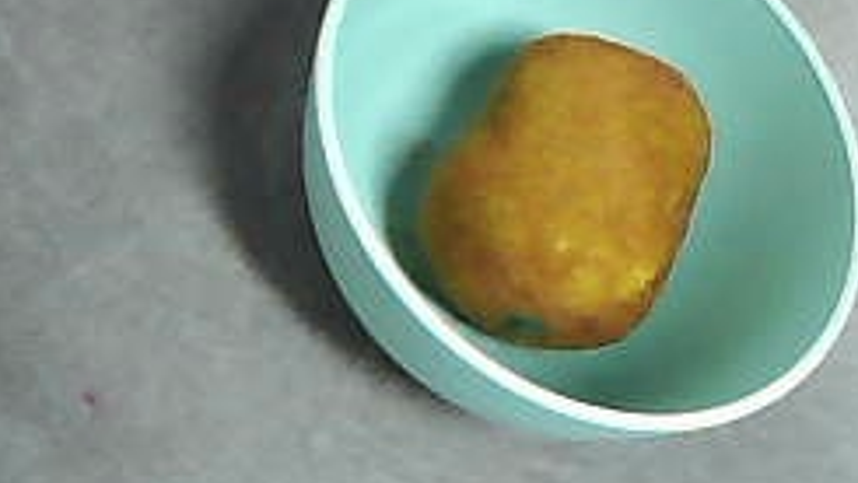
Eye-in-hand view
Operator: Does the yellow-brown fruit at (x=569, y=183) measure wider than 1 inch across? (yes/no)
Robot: Yes.
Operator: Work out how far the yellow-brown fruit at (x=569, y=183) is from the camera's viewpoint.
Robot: 31.4 centimeters from the camera.
